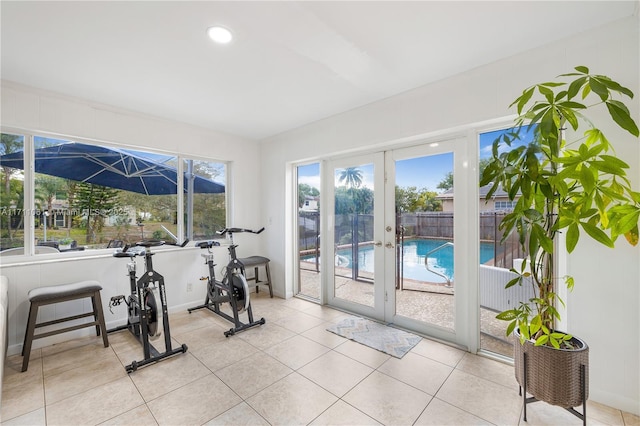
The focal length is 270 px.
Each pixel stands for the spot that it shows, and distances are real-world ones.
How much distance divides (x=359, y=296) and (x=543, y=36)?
121 inches

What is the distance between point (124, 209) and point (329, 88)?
2.89 meters

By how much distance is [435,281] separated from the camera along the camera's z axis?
2.91 metres

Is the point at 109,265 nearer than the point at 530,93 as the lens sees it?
No

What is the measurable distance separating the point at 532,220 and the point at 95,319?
12.8 ft

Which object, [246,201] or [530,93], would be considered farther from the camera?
[246,201]

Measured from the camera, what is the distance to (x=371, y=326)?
317 centimetres

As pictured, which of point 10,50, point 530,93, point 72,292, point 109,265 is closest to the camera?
point 530,93

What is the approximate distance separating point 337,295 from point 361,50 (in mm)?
2967

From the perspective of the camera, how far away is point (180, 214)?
3.85m

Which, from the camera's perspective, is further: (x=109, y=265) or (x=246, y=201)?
(x=246, y=201)

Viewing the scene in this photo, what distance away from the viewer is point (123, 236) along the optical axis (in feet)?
11.1

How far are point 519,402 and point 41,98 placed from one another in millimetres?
4933

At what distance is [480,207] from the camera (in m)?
2.58

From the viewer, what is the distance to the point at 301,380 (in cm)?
219

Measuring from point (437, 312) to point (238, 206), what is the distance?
3.20 meters

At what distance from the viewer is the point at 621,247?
1.84 meters

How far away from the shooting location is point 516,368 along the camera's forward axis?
1843 millimetres

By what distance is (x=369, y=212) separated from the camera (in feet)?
11.3

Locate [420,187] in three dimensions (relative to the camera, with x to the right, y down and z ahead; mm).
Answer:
(1105, -280, 2996)

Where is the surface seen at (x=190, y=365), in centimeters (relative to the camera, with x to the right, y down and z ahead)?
(-115, 135, 242)

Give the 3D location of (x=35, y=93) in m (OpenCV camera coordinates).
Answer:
(-2.81, -1.18, 2.69)

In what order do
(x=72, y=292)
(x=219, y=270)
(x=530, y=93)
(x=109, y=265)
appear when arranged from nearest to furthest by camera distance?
1. (x=530, y=93)
2. (x=72, y=292)
3. (x=109, y=265)
4. (x=219, y=270)
